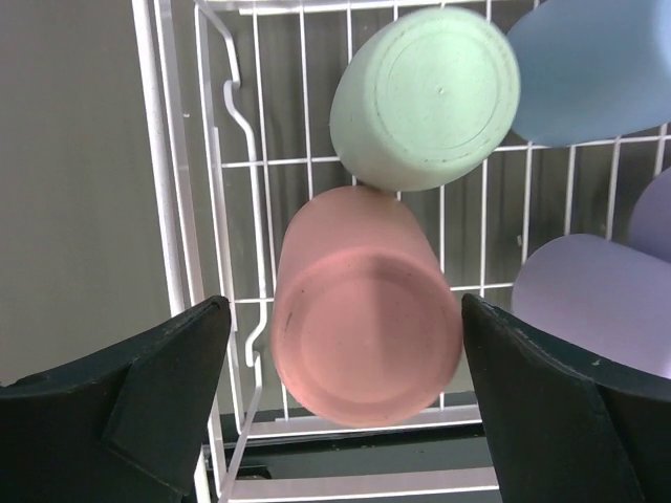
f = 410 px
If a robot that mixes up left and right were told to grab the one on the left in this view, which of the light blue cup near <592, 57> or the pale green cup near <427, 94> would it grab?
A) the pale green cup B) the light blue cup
B
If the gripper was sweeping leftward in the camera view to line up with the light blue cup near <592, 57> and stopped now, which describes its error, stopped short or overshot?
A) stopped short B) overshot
B
